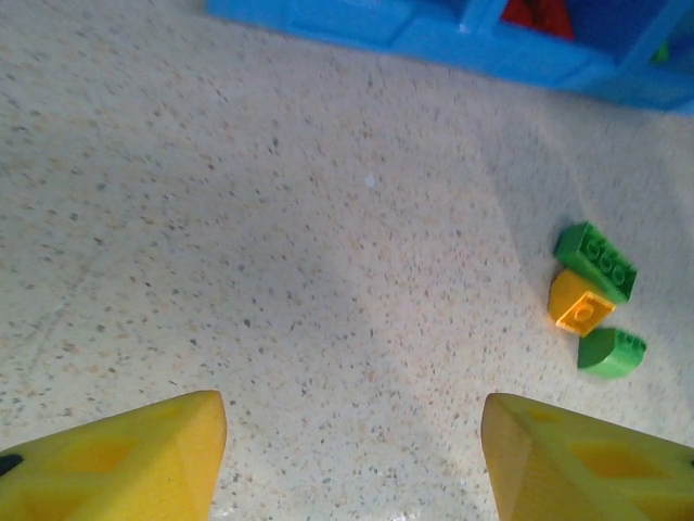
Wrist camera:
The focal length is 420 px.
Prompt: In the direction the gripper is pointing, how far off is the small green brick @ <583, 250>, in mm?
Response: around 219 mm

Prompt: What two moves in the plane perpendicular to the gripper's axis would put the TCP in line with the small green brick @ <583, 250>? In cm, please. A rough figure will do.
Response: right 17 cm, then down 6 cm

